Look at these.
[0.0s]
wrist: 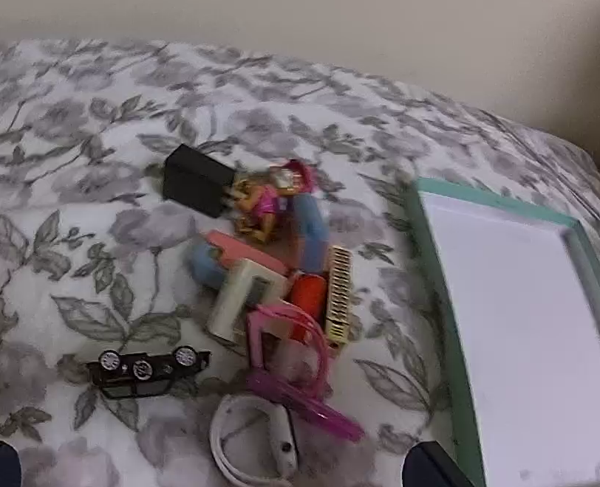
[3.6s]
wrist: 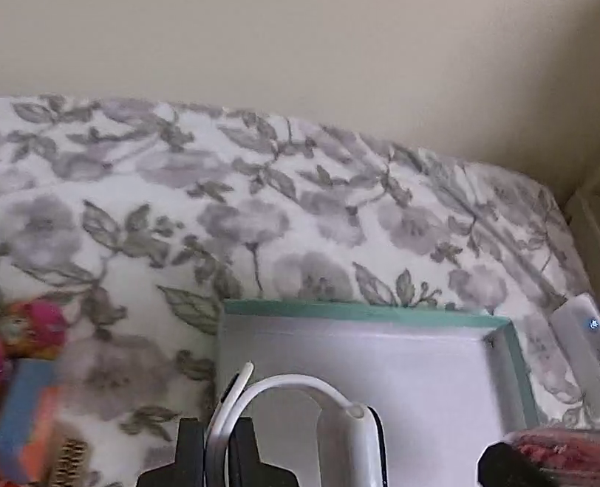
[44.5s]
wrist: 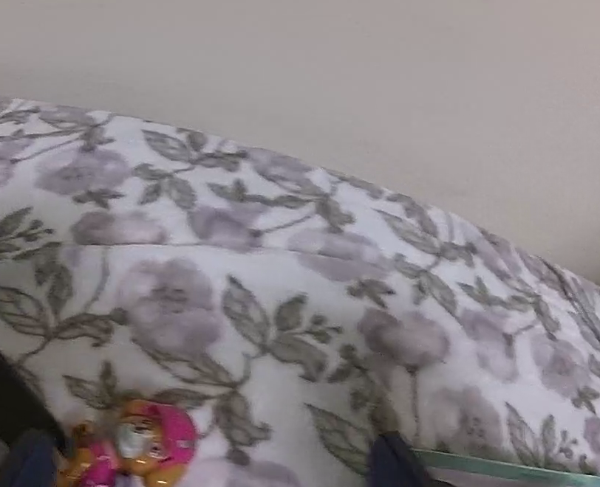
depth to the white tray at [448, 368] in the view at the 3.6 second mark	31.6 cm
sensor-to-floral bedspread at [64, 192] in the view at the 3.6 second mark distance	32.6 cm
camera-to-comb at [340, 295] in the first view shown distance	31.1 cm
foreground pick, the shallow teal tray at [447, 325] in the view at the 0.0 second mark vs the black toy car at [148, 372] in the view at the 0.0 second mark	the black toy car
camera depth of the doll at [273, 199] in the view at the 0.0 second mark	35.2 cm
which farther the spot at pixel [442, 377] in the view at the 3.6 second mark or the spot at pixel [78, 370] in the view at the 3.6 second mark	the spot at pixel [442, 377] in the view at the 3.6 second mark
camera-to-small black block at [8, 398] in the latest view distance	16.4 cm
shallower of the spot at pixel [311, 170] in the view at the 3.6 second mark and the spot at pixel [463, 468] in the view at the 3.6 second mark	the spot at pixel [463, 468] in the view at the 3.6 second mark
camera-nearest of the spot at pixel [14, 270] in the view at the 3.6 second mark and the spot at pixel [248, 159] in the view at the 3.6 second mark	the spot at pixel [14, 270] in the view at the 3.6 second mark
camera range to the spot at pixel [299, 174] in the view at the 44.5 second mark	38.6 cm
